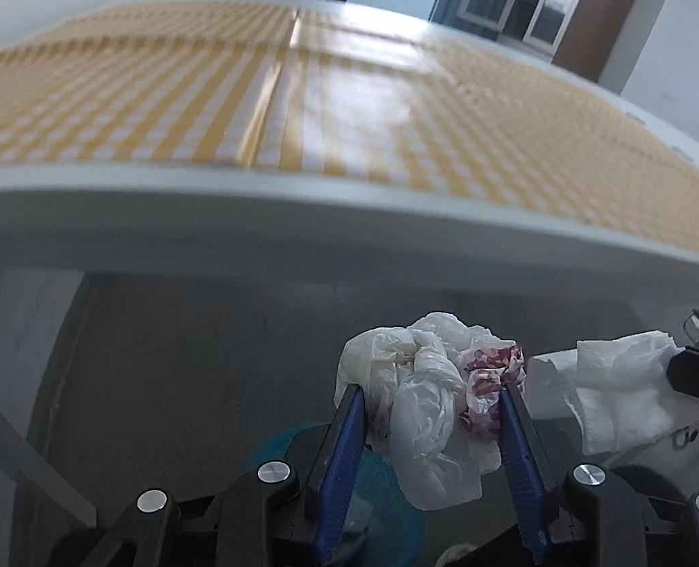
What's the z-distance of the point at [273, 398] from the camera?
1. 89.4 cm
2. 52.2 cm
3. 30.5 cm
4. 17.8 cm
1. 89.4 cm
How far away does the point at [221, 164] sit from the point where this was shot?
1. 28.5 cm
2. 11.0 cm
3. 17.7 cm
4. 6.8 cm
3. 17.7 cm
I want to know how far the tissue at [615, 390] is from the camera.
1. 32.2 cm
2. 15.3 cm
2. 15.3 cm
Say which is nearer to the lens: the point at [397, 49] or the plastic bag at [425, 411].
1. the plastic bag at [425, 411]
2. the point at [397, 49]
1. the plastic bag at [425, 411]
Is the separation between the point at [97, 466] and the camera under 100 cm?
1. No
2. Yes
2. Yes
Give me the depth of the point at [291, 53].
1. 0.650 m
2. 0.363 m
2. 0.363 m
